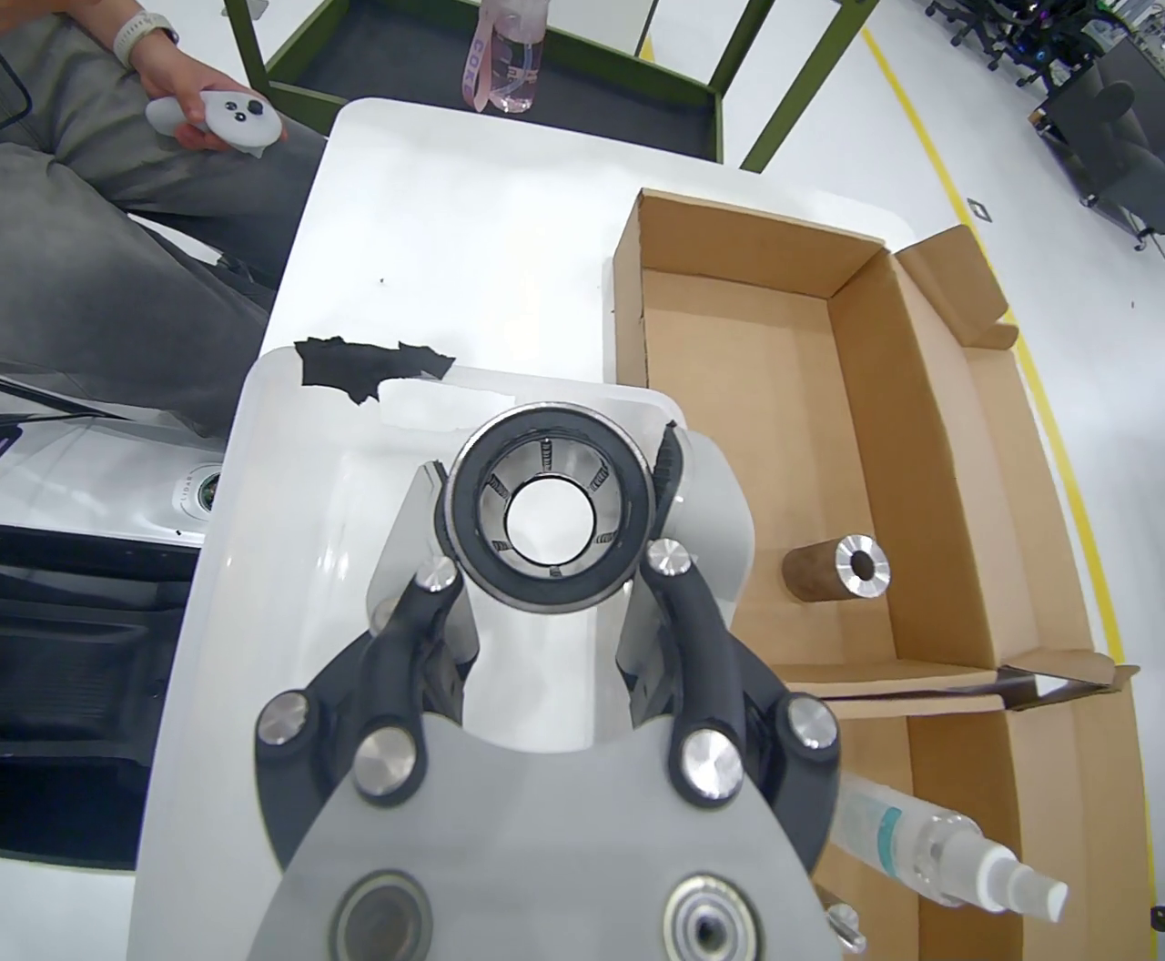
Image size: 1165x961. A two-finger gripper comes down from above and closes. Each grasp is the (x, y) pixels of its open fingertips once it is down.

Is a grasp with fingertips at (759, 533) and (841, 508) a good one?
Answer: No

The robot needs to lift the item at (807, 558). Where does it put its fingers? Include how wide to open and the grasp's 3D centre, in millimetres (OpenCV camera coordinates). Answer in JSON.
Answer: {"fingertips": [[816, 525], [838, 615]], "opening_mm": 59, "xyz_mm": [173, 72, 283]}

